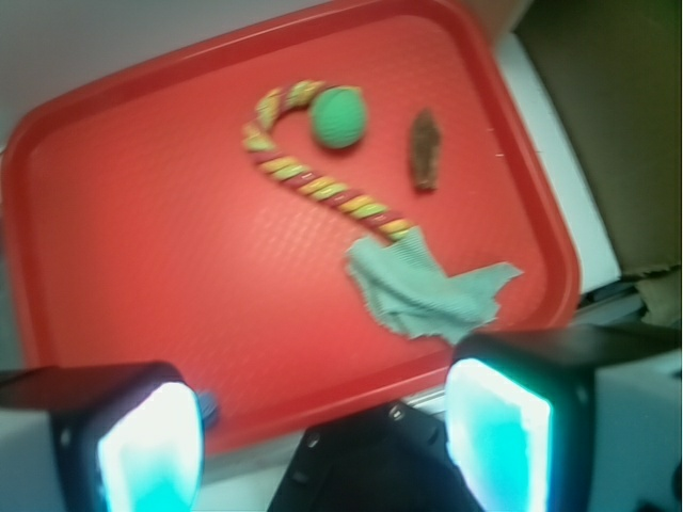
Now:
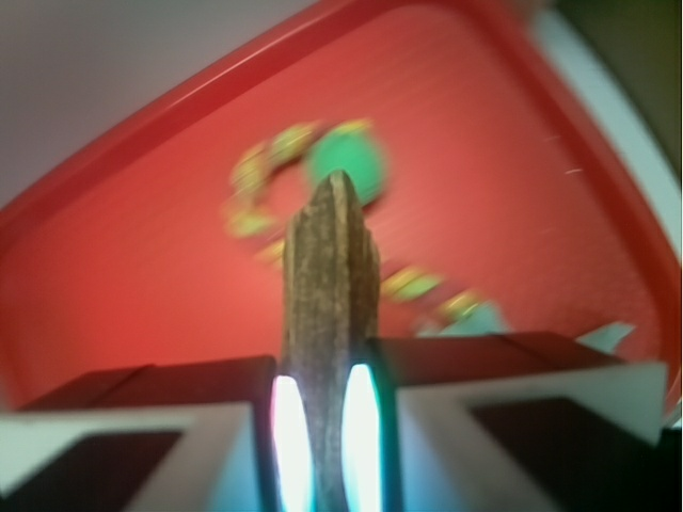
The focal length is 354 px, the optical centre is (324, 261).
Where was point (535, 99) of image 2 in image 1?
[484, 100]
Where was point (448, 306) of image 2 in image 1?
[387, 228]
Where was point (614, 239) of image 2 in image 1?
[520, 209]
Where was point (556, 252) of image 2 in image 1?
[476, 209]
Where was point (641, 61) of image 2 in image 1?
[569, 86]
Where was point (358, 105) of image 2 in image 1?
[357, 77]
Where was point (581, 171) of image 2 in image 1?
[506, 156]
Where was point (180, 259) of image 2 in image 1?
[200, 162]
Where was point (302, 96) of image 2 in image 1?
[317, 62]
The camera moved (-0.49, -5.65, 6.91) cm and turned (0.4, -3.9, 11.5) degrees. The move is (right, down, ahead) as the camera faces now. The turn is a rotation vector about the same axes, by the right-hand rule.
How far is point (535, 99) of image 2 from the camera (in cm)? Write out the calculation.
Match in image 1: (484, 100)
Lens distortion: too large to triangulate
Depth by eye ≈ 19.3 cm
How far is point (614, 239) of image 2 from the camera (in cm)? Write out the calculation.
Match in image 1: (520, 209)
Lens distortion: too large to triangulate
Depth by eye ≈ 18.5 cm
